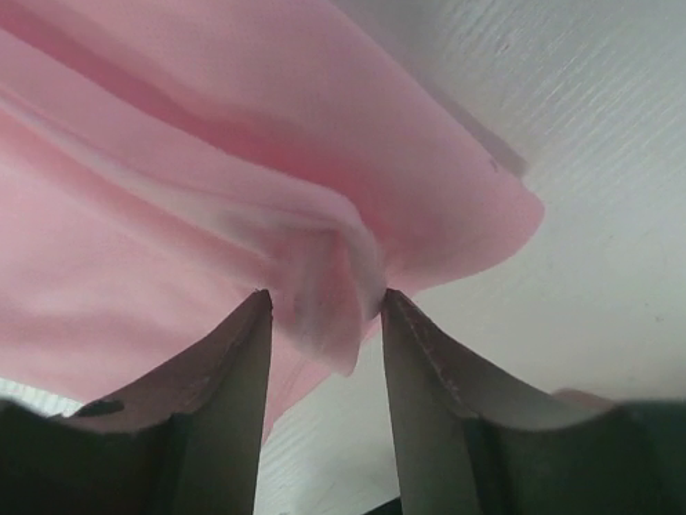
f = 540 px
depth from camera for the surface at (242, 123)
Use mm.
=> Approx. 143mm.
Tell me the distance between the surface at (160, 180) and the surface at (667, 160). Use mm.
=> Approx. 141mm.
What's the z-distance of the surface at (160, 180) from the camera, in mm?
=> Approx. 145mm.
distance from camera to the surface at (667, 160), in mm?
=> Approx. 152mm.
